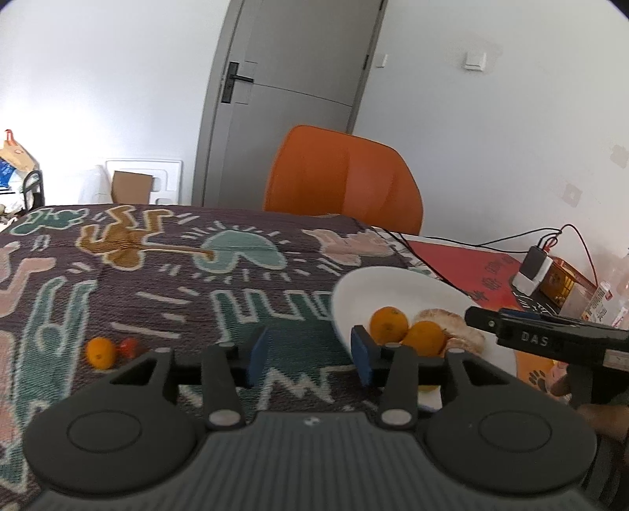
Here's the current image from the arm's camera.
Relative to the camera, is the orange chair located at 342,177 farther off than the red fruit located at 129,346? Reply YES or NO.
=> YES.
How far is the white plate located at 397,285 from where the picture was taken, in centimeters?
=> About 33.4 cm.
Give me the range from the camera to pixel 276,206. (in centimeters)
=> 67.6 cm from the camera.
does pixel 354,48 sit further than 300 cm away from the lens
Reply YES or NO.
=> NO.
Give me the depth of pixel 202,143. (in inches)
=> Estimated at 56.4 in.
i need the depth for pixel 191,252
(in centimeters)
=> Maybe 33.1 cm.
